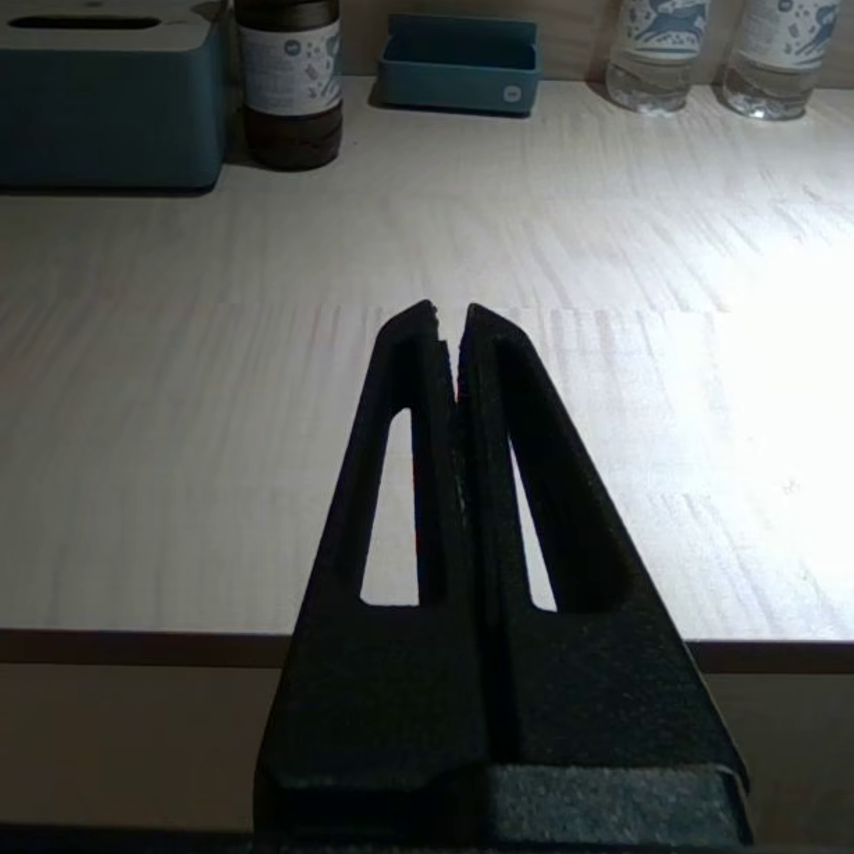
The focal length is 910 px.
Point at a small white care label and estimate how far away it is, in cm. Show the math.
Location: (288, 57)
Edges: (244, 74), (337, 67)
Span in the image = √((337 - 244)² + (74 - 67)²) = 93 px
Real span ≈ 5.7 cm
Depth = focal length × real span / span in the image = 910 × 5.7 / 93 = 55.8 cm
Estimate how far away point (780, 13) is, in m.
0.633
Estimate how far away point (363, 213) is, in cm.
54.7
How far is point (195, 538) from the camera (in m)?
0.344
